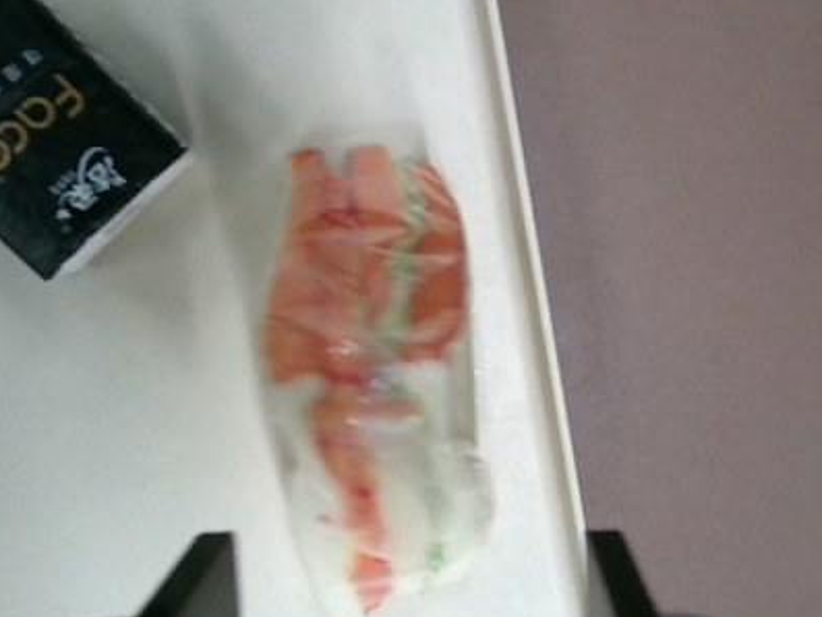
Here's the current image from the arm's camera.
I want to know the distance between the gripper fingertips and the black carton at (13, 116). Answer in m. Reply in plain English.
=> Right now, the black carton at (13, 116) is 0.16 m from the gripper tips.
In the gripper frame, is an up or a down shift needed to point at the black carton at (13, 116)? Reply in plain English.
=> For pointing at the black carton at (13, 116), the required vertical shift in the end effector's frame is up.
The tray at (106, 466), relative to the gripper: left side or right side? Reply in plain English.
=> To grasp the tray at (106, 466), the jaws have to slide left.
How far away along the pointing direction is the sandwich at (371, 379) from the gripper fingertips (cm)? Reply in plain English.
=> Measured along the approach axis, the fingertips are short of the sandwich at (371, 379) by 8 cm.
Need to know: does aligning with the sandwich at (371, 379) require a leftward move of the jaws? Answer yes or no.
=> yes
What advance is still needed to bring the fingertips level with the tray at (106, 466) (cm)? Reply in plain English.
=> The forward offset of the tray at (106, 466) from the gripper's fingertips along the gripper's pointing direction is 9 cm.
